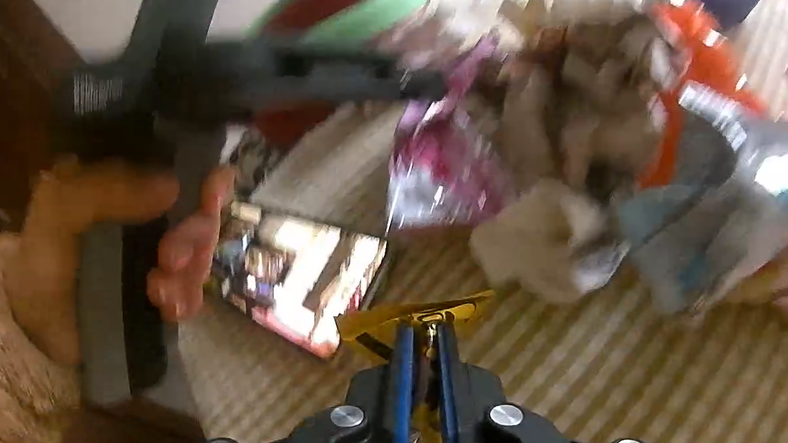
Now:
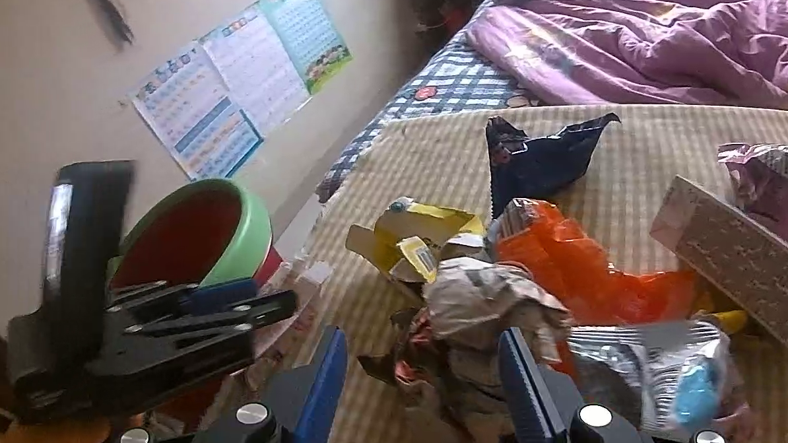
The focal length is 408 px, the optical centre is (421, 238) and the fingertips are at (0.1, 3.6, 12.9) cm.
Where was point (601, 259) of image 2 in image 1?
[732, 69]
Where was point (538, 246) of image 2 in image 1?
[674, 23]
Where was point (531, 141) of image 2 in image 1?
out of view
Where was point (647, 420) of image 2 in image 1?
[739, 176]
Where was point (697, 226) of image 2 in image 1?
out of view
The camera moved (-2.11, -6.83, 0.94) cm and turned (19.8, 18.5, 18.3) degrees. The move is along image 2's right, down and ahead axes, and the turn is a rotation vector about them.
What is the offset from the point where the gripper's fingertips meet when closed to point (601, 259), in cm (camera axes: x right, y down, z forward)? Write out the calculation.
Match in image 1: (732, 69)
Lens distortion: too large to triangulate
Depth by eye ~ 19.4 cm
Right of the camera ~ 9.2 cm
Down from the camera ~ 1.0 cm
Offset = (right, down, depth) - fingertips = (9.2, 1.0, 19.4) - (0.1, 3.6, 12.9) = (9.1, -2.6, 6.5) cm
Between the fingers? no
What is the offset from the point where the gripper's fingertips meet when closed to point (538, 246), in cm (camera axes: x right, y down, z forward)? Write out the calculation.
Match in image 1: (674, 23)
Lens distortion: too large to triangulate
Depth by eye ~ 18.6 cm
Right of the camera ~ 5.5 cm
Down from the camera ~ 0.4 cm
Offset = (right, down, depth) - fingertips = (5.5, 0.4, 18.6) - (0.1, 3.6, 12.9) = (5.4, -3.2, 5.7) cm
Between the fingers? no
